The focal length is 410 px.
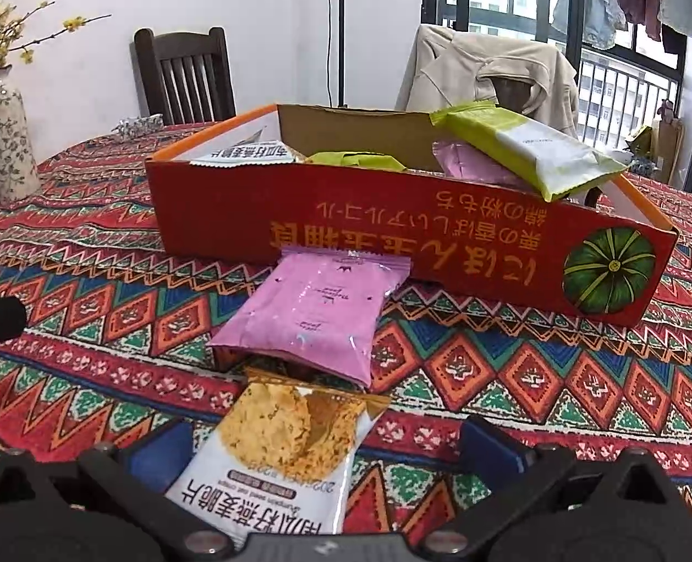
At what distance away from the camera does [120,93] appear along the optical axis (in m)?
0.74

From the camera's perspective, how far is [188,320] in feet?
0.69

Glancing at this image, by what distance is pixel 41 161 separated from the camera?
1.854ft

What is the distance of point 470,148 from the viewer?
25.1cm

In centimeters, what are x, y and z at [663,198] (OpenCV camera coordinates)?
(50.0, -14.6, 49.4)

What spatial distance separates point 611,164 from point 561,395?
116 millimetres

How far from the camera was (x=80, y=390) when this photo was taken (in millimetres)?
161

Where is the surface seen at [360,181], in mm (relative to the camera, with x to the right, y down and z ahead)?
(8, -51, 207)

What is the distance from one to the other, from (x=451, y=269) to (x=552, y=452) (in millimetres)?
152

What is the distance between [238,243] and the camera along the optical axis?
0.819ft

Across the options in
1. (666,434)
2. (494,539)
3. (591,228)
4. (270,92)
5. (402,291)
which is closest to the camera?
(494,539)

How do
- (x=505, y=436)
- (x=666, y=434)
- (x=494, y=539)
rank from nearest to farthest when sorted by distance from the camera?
(x=494, y=539)
(x=505, y=436)
(x=666, y=434)

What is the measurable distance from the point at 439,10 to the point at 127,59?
1.54 m

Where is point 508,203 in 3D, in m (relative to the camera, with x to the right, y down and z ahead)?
(0.082, -0.041, 0.194)

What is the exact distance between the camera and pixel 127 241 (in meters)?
0.29

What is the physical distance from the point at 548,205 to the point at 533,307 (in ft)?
0.21

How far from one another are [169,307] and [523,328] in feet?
0.66

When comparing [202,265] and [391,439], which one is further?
[202,265]

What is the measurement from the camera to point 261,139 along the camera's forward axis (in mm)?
387

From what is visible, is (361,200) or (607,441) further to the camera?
(361,200)

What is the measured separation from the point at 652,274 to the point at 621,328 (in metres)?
0.04

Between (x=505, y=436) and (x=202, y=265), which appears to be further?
(x=202, y=265)

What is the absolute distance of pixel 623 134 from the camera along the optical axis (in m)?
3.04
